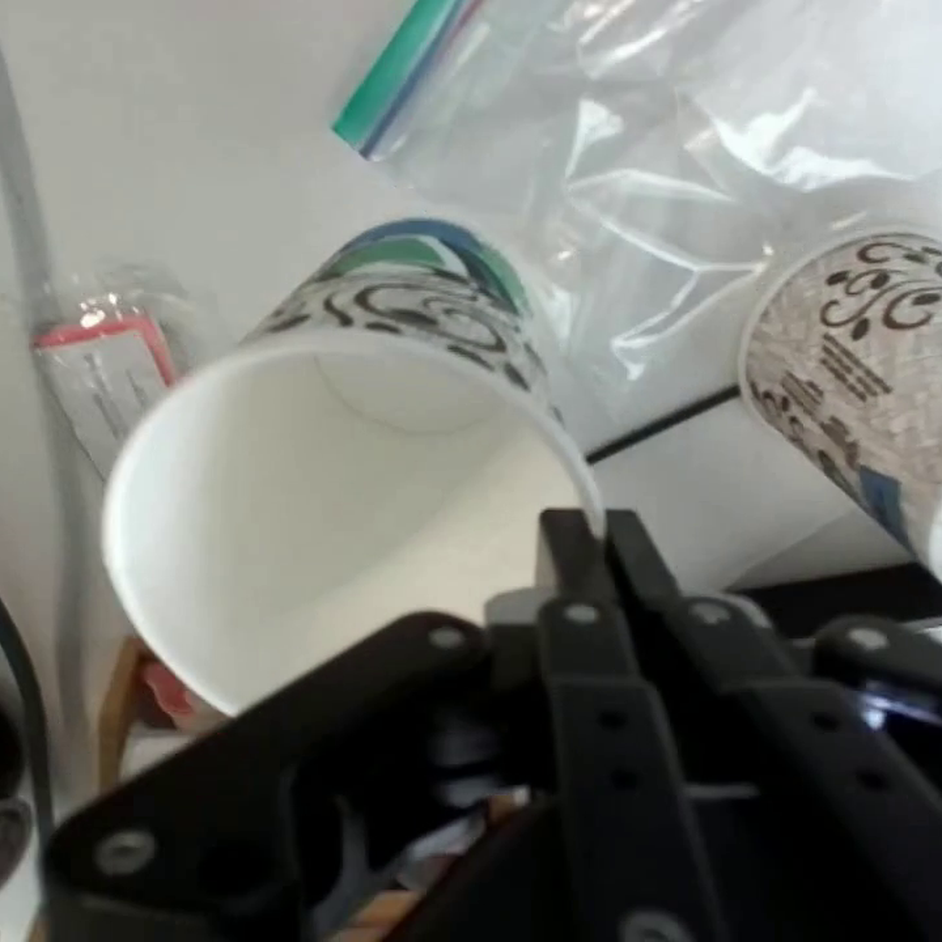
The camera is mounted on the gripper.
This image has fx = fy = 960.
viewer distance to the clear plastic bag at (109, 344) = 33.8 cm
